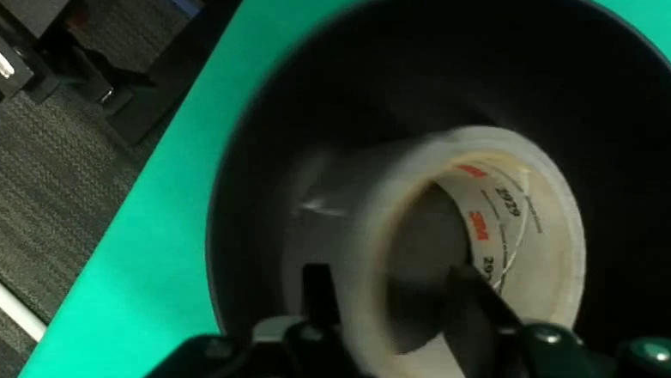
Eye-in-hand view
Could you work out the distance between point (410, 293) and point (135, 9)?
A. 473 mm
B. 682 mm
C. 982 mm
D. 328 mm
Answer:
C. 982 mm
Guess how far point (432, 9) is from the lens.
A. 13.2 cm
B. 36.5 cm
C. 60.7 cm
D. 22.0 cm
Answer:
D. 22.0 cm
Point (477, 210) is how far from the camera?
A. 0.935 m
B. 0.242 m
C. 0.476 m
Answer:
B. 0.242 m
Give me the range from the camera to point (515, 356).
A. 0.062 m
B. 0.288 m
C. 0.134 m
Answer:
C. 0.134 m
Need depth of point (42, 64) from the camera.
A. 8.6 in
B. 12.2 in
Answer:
B. 12.2 in
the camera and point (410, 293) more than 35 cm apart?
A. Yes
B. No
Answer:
B. No
